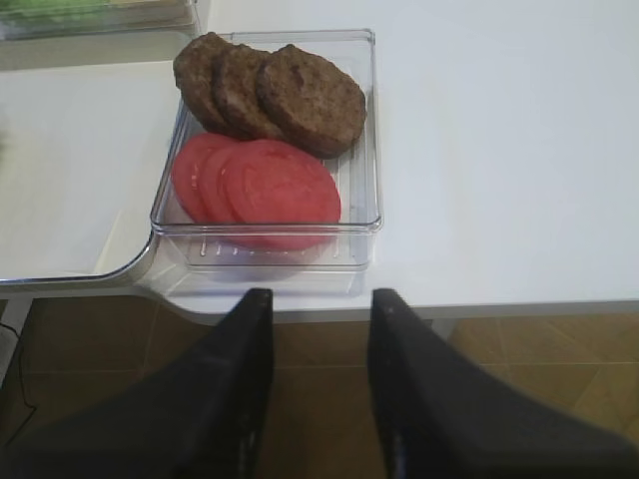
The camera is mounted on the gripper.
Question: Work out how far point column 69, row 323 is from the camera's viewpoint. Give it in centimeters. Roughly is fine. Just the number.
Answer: 118

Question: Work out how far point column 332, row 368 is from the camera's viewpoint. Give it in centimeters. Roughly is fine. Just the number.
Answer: 108

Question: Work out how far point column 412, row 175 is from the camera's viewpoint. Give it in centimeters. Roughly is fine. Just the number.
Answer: 36

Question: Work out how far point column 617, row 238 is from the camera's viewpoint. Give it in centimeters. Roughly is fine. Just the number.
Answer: 33

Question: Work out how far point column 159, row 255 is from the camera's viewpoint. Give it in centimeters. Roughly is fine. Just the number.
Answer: 31

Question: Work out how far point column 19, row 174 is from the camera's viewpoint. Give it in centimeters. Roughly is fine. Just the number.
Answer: 37

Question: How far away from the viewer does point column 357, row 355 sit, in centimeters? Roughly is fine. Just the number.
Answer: 110

